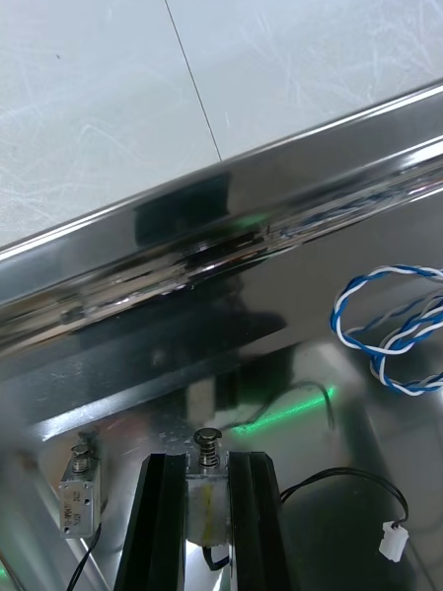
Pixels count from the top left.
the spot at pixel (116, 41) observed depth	99 millimeters
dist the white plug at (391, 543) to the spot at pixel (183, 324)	114 millimeters
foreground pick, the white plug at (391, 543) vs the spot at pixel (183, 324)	the spot at pixel (183, 324)
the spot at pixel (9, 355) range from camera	115 millimeters
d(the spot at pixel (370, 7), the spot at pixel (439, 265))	77 millimeters
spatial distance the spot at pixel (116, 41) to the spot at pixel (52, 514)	147 millimeters
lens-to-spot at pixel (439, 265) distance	122 millimeters
